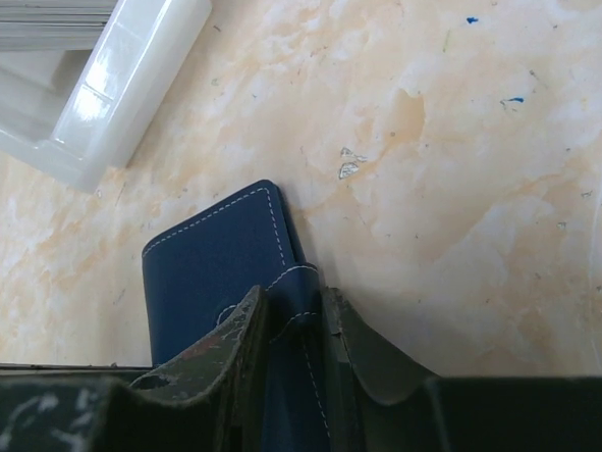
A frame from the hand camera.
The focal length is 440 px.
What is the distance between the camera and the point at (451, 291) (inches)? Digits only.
5.1
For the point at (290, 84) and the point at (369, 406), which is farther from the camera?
point at (290, 84)
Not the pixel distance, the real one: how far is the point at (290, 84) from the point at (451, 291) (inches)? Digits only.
4.3
